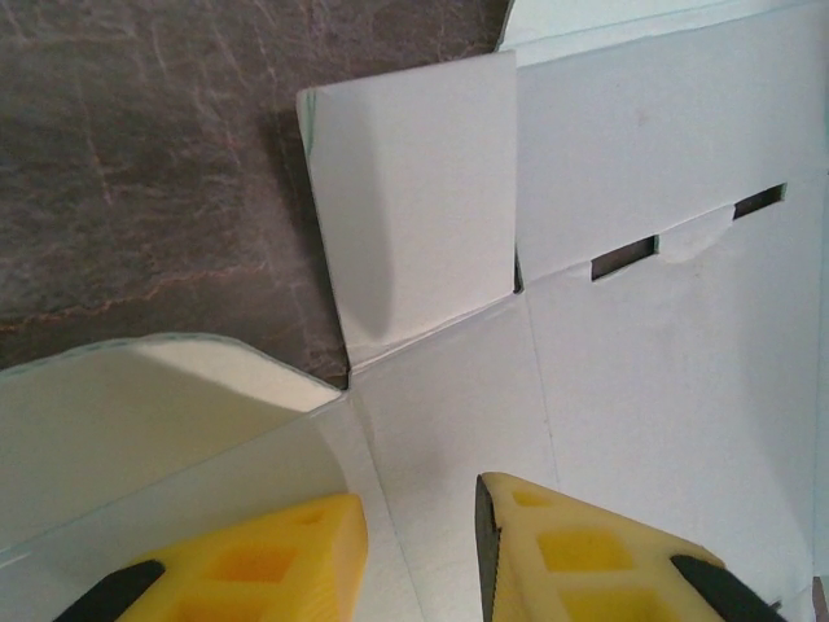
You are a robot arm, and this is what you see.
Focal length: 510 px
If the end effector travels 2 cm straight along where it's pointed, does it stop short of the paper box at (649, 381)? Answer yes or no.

Yes.

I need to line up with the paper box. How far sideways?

Roughly 5.7 cm right for the paper box.

